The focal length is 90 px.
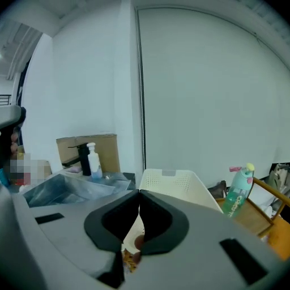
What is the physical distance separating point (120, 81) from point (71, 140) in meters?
0.508

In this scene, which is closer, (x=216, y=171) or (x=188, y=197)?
(x=188, y=197)

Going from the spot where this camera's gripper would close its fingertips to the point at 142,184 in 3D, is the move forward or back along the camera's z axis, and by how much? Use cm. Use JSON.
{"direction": "forward", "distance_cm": 23.3}

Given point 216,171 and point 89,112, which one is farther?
point 216,171

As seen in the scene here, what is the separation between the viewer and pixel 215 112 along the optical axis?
0.532 metres

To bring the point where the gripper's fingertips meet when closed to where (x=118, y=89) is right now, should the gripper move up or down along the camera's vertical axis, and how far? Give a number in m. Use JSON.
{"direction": "up", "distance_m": 0.338}

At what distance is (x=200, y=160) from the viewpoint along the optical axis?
0.614 meters

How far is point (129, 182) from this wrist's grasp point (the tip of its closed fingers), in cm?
27.4

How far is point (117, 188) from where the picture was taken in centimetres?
30.6

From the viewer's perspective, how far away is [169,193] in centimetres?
42.1

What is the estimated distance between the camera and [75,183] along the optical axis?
1.163 ft

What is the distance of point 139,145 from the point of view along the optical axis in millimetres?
551

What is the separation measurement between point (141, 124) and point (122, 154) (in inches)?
10.54

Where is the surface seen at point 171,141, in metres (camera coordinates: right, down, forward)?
(0.192, -0.027, 0.608)

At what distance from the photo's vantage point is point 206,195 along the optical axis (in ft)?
0.807

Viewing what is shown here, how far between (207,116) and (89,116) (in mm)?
819

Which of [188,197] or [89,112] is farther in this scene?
[89,112]

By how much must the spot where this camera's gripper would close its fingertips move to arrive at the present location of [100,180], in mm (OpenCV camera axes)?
(-195, 110, 247)

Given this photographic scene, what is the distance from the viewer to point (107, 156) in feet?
1.460

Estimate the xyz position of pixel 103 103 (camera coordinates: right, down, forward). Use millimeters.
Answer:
(-237, -239, 433)

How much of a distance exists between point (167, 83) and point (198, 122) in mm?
357

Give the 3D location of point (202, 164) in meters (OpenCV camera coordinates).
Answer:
(0.471, 0.157, 0.619)

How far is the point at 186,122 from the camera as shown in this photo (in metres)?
0.572

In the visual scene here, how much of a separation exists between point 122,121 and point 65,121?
0.499 meters

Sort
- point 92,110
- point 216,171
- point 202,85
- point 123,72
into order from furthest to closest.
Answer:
point 216,171
point 202,85
point 92,110
point 123,72

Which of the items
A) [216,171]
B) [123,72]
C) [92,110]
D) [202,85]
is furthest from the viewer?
[216,171]

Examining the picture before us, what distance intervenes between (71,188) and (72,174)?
4.62 inches
